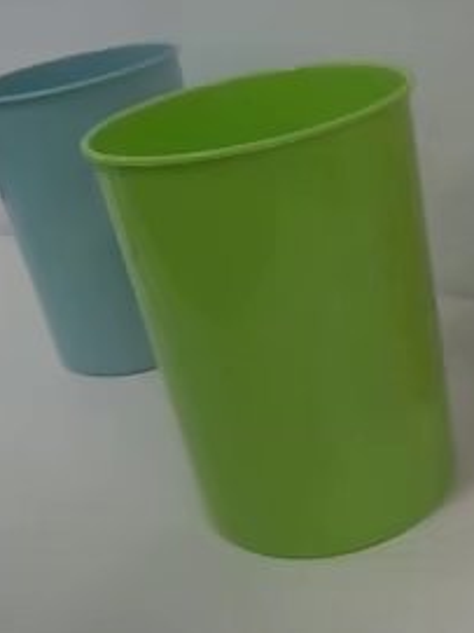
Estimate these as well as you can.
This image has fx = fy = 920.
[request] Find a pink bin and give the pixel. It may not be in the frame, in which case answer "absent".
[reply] absent
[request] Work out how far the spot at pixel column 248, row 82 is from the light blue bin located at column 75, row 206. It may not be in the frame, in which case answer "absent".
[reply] 17.4cm
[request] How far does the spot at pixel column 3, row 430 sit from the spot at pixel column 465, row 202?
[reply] 36.3cm
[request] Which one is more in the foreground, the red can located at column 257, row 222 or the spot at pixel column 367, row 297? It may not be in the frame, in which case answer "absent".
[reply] absent
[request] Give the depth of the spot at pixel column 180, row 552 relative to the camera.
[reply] 50.5cm
